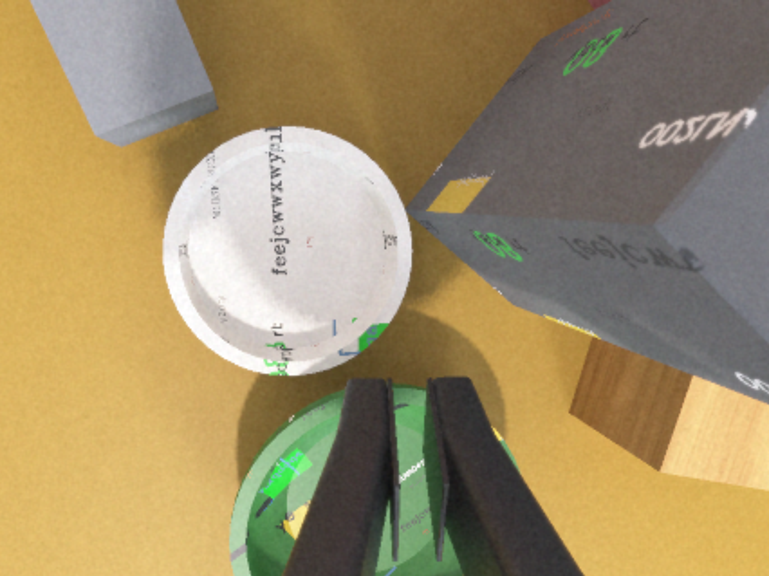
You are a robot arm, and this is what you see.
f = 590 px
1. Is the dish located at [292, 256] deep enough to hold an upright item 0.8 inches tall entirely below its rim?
No
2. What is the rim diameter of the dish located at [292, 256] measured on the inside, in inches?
2.3
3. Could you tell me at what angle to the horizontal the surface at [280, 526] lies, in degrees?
34
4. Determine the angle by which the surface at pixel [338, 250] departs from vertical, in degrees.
90
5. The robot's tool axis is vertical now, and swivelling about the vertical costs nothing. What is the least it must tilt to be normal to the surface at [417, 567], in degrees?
35
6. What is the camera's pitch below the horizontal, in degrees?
74
